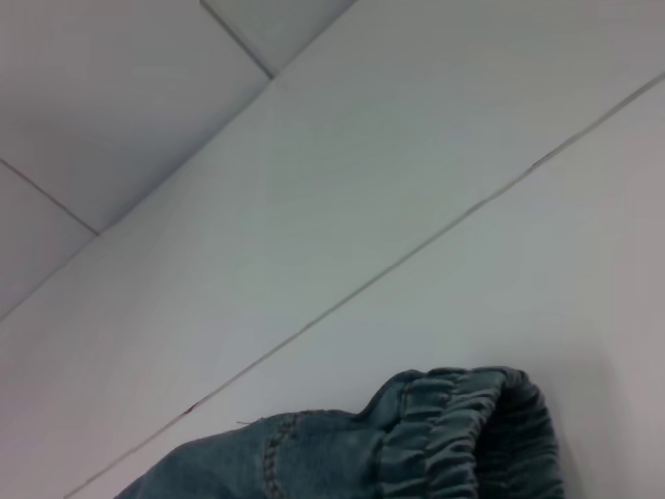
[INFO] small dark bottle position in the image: not in frame
[INFO] the spot at pixel 352,453 to the waist at pixel 468,438 straight line (centimetres): 5
[INFO] deeper of the spot at pixel 174,174 and the spot at pixel 338,293: spot at pixel 174,174
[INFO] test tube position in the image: not in view
